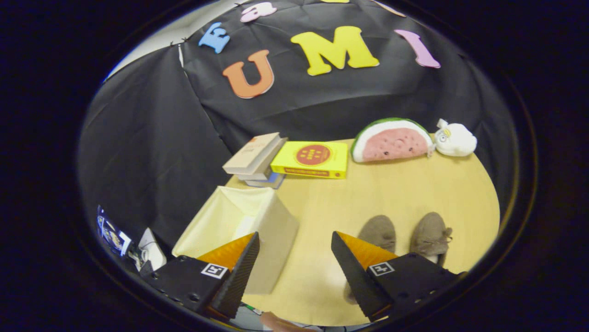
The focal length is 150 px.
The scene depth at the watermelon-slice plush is 404 mm.
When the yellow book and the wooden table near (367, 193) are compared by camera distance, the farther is the yellow book.
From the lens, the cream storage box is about 247 mm away.
